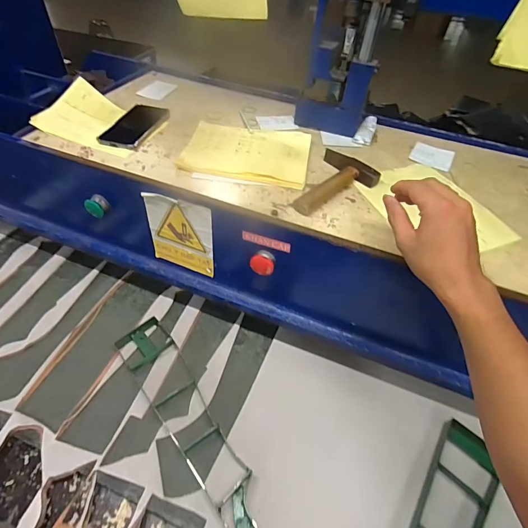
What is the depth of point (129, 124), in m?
0.657
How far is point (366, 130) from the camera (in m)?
0.708
